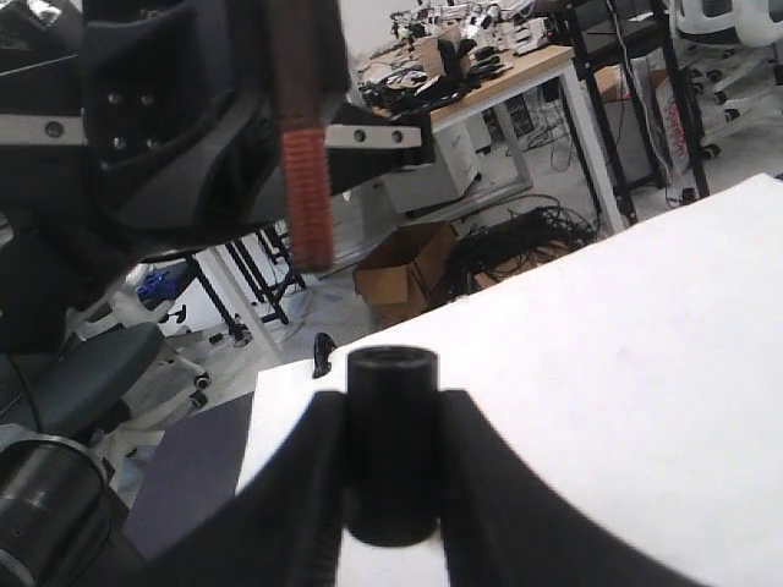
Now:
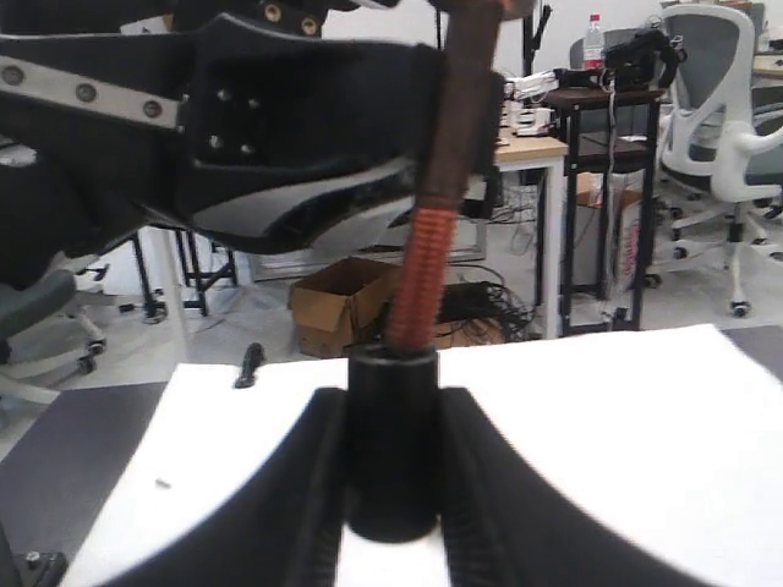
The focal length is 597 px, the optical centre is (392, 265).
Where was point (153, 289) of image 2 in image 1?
[232, 314]
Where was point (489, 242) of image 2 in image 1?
[531, 169]
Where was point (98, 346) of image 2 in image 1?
[203, 380]
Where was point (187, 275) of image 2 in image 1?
[258, 292]
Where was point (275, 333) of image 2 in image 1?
[355, 319]
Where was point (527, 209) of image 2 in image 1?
[560, 124]
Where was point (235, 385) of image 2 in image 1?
[314, 376]
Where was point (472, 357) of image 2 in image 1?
[523, 284]
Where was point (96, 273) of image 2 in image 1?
[176, 316]
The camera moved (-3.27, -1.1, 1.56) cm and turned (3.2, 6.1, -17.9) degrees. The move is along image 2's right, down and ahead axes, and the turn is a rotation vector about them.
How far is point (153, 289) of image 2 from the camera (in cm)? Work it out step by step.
Match in image 1: (232, 314)
Lens distortion: small
Without the rotation = (232, 314) rotated by (-3.2, -6.1, 17.9) degrees = (149, 286)
Shift in x = 149 − 153 = -4 px, too small to triangulate
Estimated depth ≈ 270.0 cm
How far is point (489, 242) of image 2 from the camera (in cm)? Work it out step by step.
Match in image 1: (531, 169)
Lens distortion: small
Without the rotation = (531, 169) rotated by (-3.2, -6.1, 17.9) degrees = (483, 240)
Shift in x = 483 − 489 = -6 px, too small to triangulate
Estimated depth ≈ 307.4 cm
